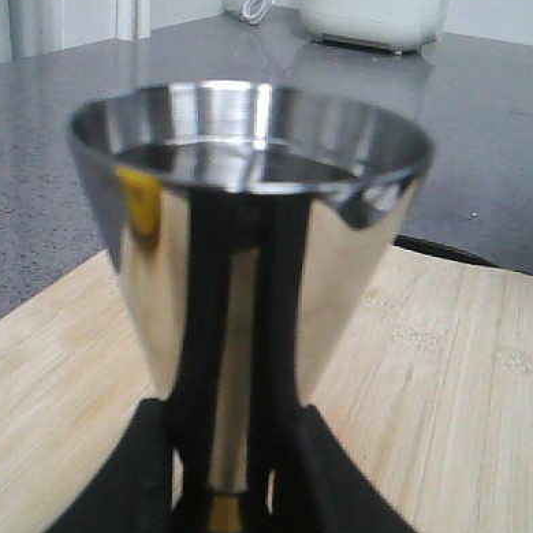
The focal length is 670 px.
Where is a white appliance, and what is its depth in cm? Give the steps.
Location: (372, 2)
Edges: (299, 5), (446, 5)
Size in pixels = 446 − 299 = 147 px
Physical size ≈ 20.3 cm
Distance = focal length × physical size / size in pixels = 670 × 20.3 / 147 = 92.5 cm
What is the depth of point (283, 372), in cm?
8.5
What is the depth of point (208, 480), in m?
0.086
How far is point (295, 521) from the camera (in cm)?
7.8
